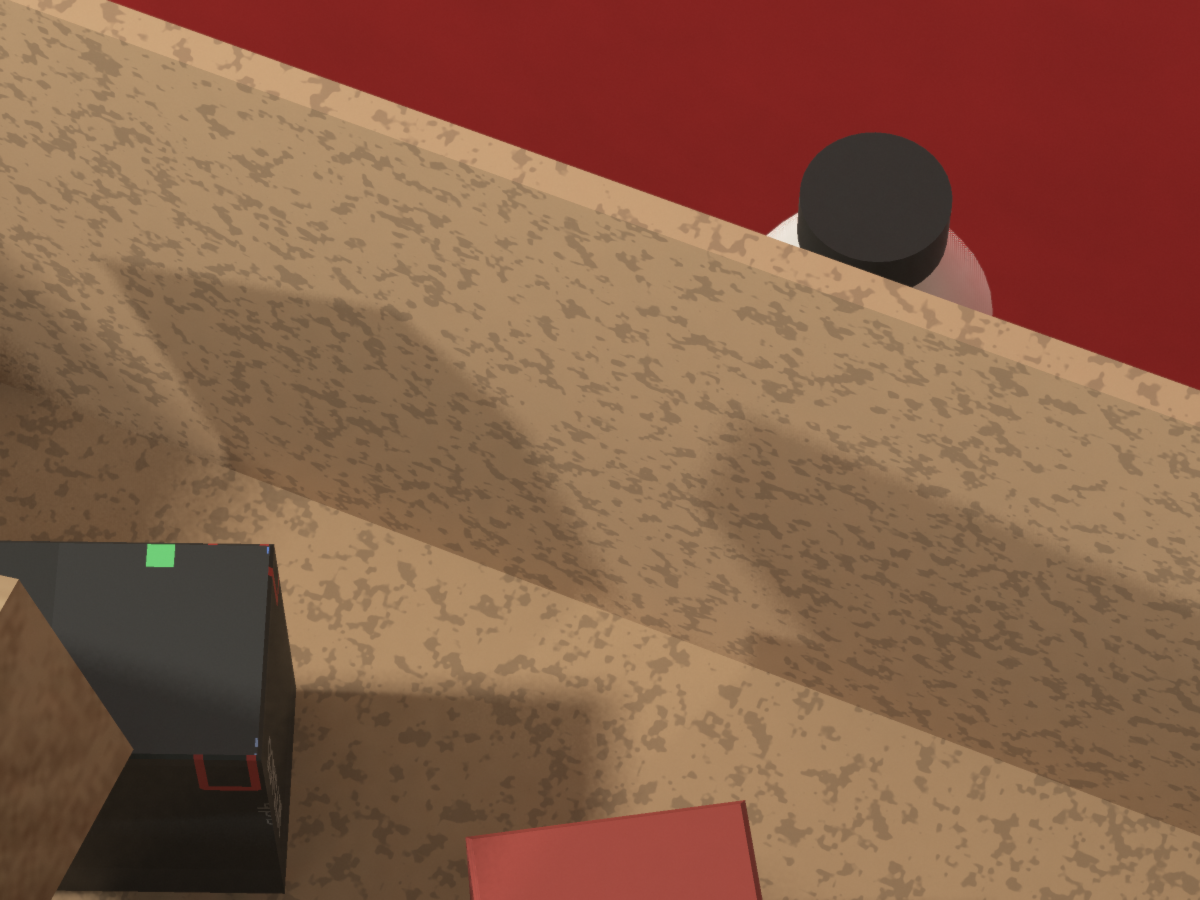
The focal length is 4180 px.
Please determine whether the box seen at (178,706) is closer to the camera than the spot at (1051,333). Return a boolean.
True
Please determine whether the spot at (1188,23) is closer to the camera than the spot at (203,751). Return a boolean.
False
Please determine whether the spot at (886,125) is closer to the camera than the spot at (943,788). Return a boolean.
False
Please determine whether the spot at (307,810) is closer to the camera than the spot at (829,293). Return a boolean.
False
